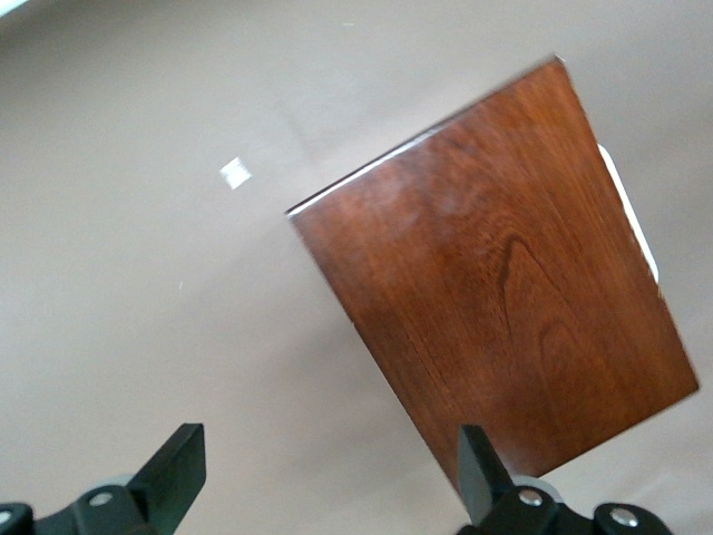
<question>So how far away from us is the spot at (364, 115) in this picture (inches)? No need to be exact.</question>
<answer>Estimated at 21 in.</answer>
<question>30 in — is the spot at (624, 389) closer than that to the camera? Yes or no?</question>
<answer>Yes</answer>
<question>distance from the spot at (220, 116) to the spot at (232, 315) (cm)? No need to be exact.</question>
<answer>Close to 26 cm.</answer>
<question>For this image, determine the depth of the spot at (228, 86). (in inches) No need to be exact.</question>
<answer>Depth: 21 in.</answer>
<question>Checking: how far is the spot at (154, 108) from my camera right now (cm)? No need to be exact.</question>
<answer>About 53 cm.</answer>
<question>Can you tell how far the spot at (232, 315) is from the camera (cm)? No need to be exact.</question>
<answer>Roughly 59 cm from the viewpoint.</answer>
